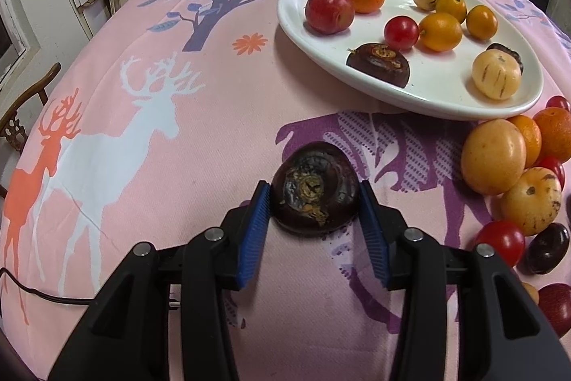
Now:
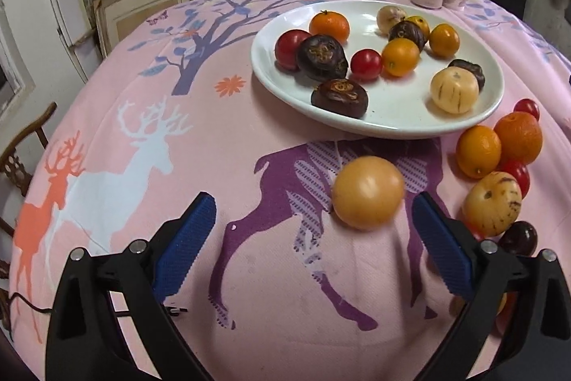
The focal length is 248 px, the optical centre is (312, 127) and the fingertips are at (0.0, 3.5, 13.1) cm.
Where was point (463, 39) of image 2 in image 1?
[501, 24]
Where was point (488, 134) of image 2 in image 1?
[531, 126]
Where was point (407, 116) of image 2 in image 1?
[448, 95]
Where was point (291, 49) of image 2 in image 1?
[325, 8]
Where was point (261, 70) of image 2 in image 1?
[291, 27]
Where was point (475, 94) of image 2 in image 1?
[518, 81]
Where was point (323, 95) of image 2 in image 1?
[363, 59]
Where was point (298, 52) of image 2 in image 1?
[331, 14]
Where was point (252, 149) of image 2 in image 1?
[273, 115]
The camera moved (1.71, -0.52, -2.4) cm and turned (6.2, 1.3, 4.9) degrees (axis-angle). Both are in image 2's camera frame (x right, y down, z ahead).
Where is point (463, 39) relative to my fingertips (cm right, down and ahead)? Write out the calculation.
Same point in image 1: (501, 24)
Lens distortion: too large to triangulate
Depth: about 24.9 cm
Right of the camera: about 18.5 cm
Down from the camera: about -10.8 cm
From the fingertips = (right, down, depth) - fingertips = (18.5, -10.8, 24.9) - (0.0, 3.5, 13.1) = (18.5, -14.3, 11.8) cm
Between the fingers? no
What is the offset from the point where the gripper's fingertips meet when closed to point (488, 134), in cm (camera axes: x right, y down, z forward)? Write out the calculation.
Same point in image 1: (531, 126)
Lens distortion: too large to triangulate
Depth: about 14.0 cm
Right of the camera: about 12.1 cm
Down from the camera: about 0.5 cm
From the fingertips = (right, down, depth) - fingertips = (12.1, 0.5, 14.0) - (0.0, 3.5, 13.1) = (12.1, -3.0, 0.9) cm
Between the fingers? no
